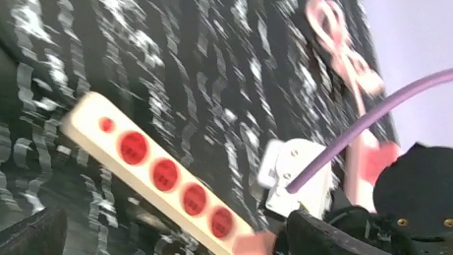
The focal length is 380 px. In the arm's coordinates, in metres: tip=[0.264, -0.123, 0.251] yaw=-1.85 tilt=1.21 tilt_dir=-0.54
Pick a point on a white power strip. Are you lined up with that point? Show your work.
White power strip: at (94, 124)
Where the gripper would land, going straight down: (24, 247)
Offset right in the picture ≈ 0.045 m
Offset up in the picture ≈ 0.117 m
Picture right, in the arm's axes = (cos(yaw), sin(yaw)) = (cos(-1.85), sin(-1.85)) = (-0.276, -0.961)
Picture up, in the arm's axes = (-sin(yaw), cos(yaw)) = (0.961, -0.276)
Move = offset right * picture right + offset up * picture up = 0.045 * (-0.276, -0.961) + 0.117 * (0.961, -0.276) = (0.100, -0.076) m
Goal = tip + move = (0.264, -0.123) + (0.100, -0.076) = (0.364, -0.199) m
Distance to move = sqrt(0.100^2 + (-0.076)^2) = 0.126 m
Lined up (within 0.02 m)? 0.126 >= 0.02, so no
